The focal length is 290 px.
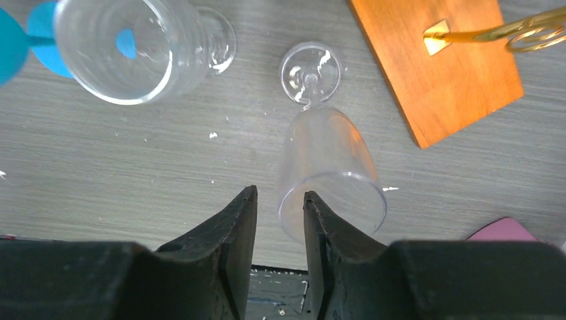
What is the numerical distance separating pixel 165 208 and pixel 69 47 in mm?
276

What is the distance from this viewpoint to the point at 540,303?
30mm

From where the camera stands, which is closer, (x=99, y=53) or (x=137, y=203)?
(x=99, y=53)

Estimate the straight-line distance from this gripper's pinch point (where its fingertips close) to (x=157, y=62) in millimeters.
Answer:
95

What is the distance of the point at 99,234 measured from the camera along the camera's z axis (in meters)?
0.402

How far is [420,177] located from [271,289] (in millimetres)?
274

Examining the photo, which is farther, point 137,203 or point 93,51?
point 137,203

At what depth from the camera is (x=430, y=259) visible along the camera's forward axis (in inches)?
1.30

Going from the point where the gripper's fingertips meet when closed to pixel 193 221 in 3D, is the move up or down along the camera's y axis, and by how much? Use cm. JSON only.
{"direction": "down", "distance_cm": 6.7}

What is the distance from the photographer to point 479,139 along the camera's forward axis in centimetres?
35.4

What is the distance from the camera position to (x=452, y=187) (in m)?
0.380

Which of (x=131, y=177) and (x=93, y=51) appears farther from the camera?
(x=131, y=177)

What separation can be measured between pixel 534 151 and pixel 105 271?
47.1 centimetres

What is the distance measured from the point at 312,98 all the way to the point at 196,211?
214 millimetres

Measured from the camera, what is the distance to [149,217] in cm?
39.2

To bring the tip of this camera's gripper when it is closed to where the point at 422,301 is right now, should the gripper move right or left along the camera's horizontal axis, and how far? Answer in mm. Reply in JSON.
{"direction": "right", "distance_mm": 18}

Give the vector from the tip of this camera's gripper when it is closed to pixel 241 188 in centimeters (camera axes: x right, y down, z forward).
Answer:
(-5.3, 1.9, 22.7)

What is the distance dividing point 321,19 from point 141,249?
0.312 meters

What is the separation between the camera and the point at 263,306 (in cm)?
45.4

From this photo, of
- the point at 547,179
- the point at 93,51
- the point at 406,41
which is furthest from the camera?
the point at 547,179

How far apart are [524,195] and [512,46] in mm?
204

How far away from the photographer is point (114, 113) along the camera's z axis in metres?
0.336

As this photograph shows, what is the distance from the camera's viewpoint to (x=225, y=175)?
36.8 centimetres

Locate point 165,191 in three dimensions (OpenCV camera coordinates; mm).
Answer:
(-155, 40, 376)

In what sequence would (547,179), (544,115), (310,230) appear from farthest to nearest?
1. (547,179)
2. (544,115)
3. (310,230)

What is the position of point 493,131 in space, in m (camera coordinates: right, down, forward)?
(0.256, -0.036, 0.350)

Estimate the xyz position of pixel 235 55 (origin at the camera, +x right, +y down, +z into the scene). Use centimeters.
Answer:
(-5.3, -11.5, 31.3)
